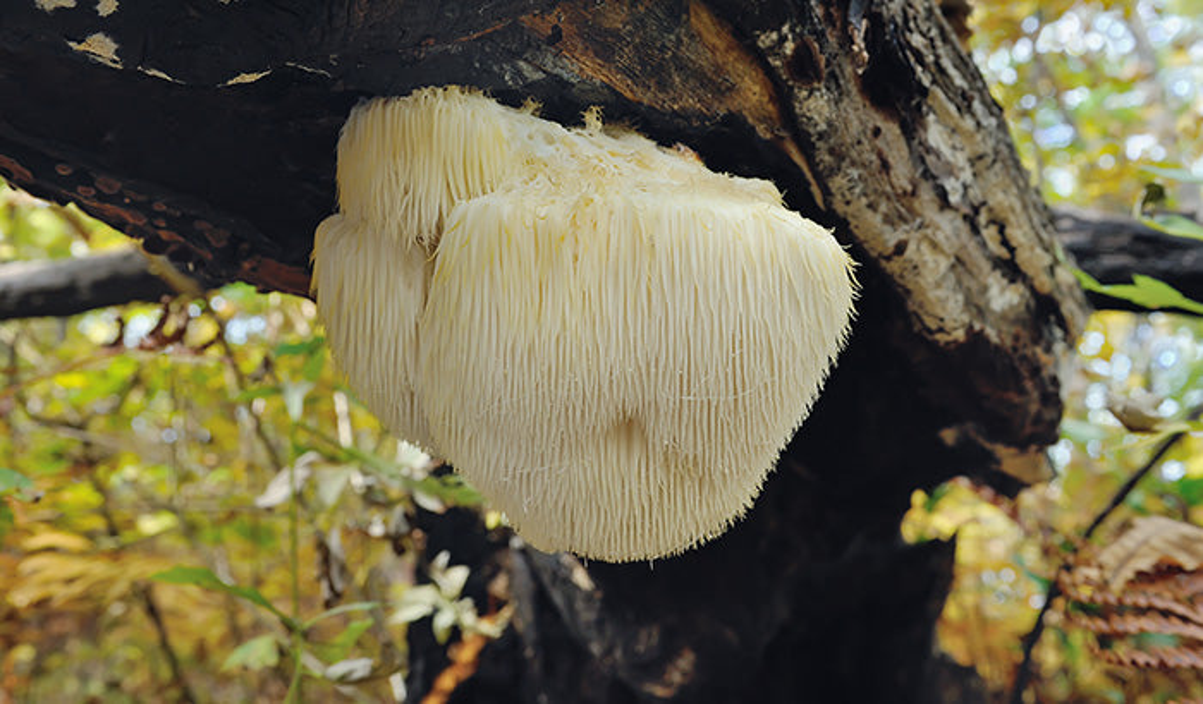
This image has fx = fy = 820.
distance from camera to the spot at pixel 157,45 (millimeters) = 283
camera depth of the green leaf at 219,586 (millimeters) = 445
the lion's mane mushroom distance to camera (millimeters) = 302
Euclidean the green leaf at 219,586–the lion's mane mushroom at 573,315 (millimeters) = 283
